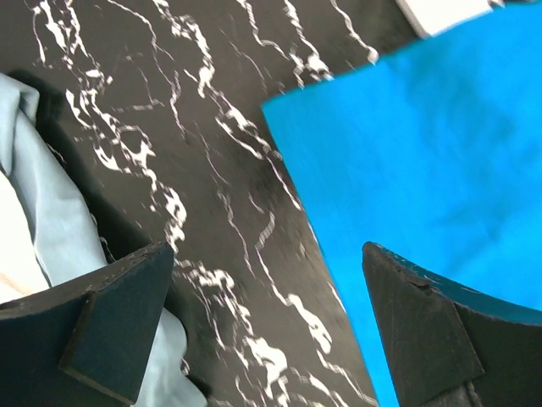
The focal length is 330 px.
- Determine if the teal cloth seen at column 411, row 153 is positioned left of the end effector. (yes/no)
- No
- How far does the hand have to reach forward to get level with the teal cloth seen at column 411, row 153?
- 8.2 centimeters in the pointing direction.
